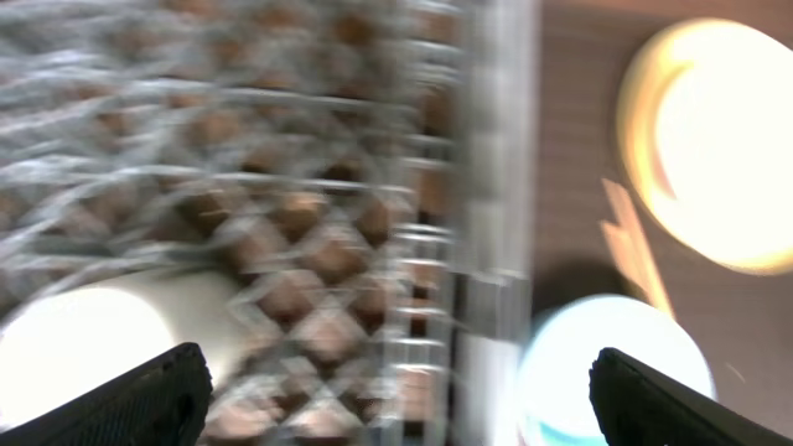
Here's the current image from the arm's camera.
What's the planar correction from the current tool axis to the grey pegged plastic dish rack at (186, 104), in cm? left by 13.5, up by 2.9
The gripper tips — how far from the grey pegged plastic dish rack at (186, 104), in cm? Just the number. 23.4
